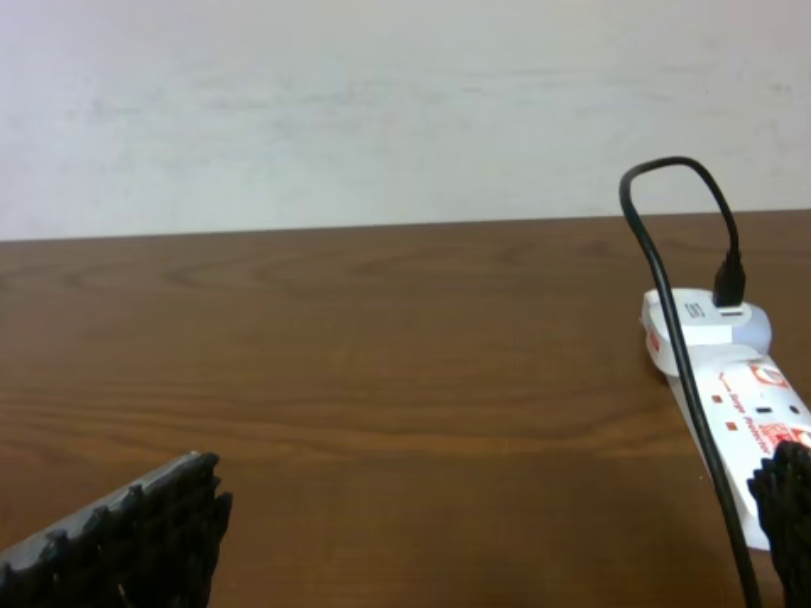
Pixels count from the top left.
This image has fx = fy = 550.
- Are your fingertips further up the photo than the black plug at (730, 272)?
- No.
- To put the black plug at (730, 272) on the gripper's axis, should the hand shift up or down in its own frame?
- Down.
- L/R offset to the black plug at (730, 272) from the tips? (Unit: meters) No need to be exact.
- 0.15 meters to the right.
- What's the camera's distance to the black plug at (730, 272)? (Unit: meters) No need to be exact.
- 0.33 meters.
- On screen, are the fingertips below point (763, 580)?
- No.
